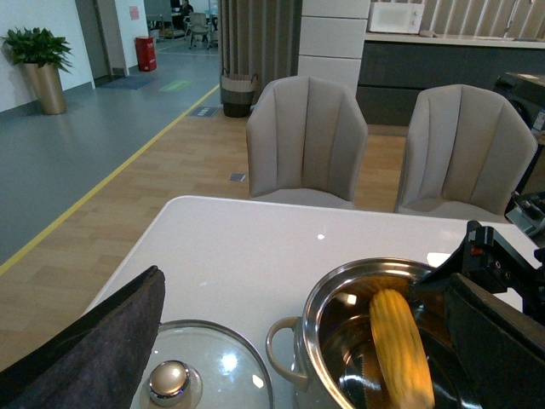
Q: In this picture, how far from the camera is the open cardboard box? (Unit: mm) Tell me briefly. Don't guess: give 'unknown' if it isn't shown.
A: unknown
Q: Locate the lid and estimate the distance from the camera (mm). Don't guess: give 'unknown' if it isn't shown.
A: (192, 375), 408 mm
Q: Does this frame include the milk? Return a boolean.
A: False
